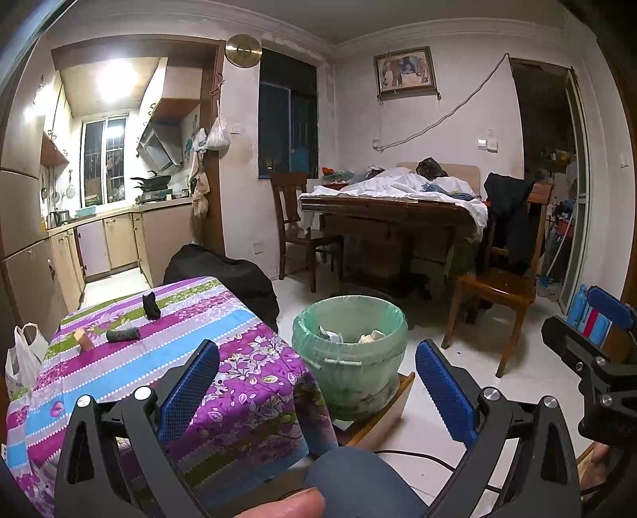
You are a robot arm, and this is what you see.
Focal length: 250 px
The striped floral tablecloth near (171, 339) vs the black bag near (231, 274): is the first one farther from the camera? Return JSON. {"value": false}
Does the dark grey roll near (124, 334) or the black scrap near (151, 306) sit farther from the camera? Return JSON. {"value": "black scrap"}
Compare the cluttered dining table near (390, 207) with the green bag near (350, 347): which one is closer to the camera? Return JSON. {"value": "green bag"}
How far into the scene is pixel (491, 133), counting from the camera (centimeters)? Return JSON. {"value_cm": 132.6}
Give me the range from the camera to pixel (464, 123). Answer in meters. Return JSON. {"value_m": 1.455}
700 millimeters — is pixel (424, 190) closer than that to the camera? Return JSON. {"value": false}
